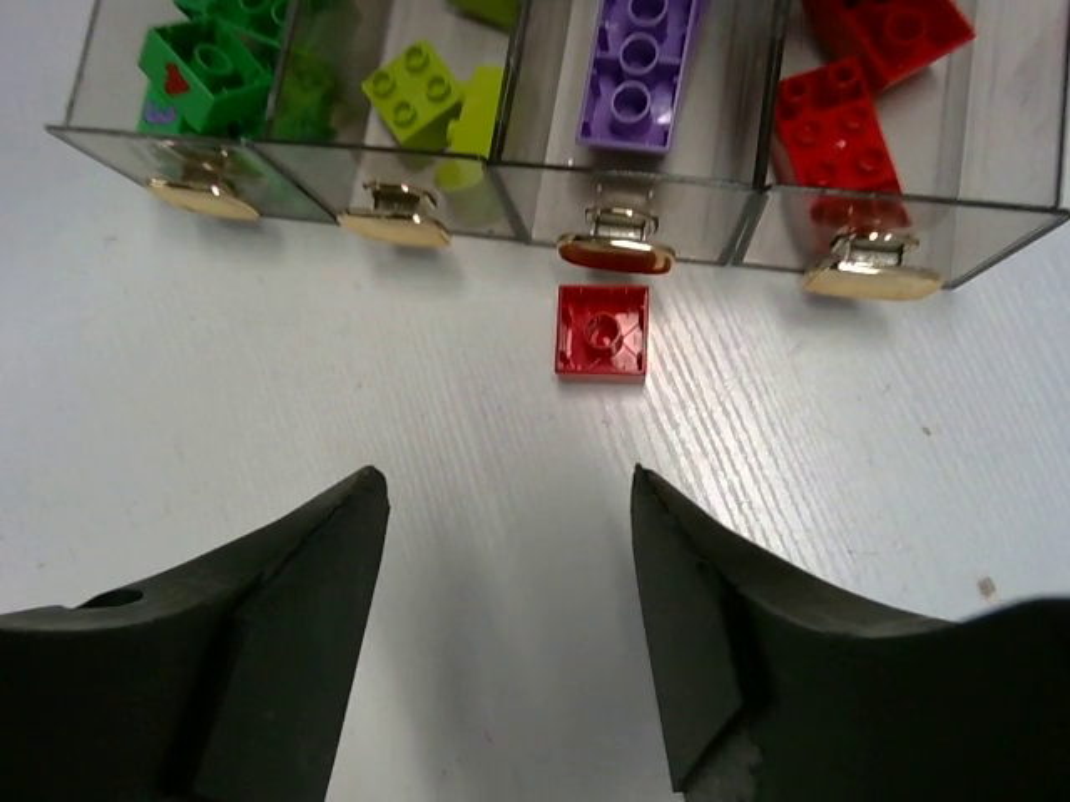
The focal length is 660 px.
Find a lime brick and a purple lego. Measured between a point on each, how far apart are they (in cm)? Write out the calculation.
Lime brick: at (413, 92), depth ≈ 25.2 cm
Purple lego: at (641, 34), depth ≈ 21.3 cm
Difference in the image plane ≈ 8.2 cm
Depth difference = 25.2 - 21.3 = 3.9 cm
Distance = √(difference in the image plane² + depth difference²) = √(8.2² + 3.9²) = 9.1 cm
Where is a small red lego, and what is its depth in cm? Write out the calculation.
Pixel: (604, 318)
Edge pixels: (601, 286), (601, 380)
Span in pixels = 380 - 286 = 94 px
Actual span ≈ 3.3 cm
Distance = focal length × actual span / span in pixels = 660 × 3.3 / 94 = 23.2 cm
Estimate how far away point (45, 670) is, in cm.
4.8
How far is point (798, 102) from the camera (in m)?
0.227
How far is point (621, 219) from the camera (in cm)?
21.3
